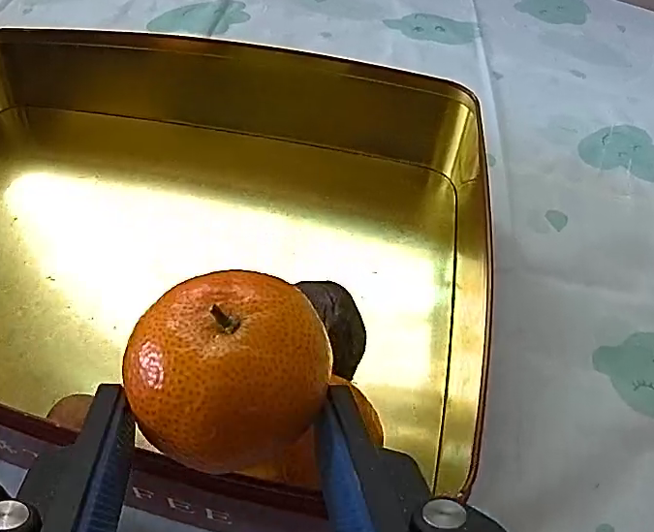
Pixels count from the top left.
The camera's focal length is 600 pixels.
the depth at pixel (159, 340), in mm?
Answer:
The camera is 106 mm from pixel (159, 340).
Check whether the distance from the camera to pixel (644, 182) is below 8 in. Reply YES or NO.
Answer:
NO.
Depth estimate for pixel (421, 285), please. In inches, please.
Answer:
It's 9.0 in away.
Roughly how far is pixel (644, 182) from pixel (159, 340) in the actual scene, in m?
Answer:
Straight line: 0.281 m.
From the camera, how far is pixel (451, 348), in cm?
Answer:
Close to 21.1 cm.
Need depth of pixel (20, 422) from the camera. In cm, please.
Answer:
About 12.7 cm from the camera.
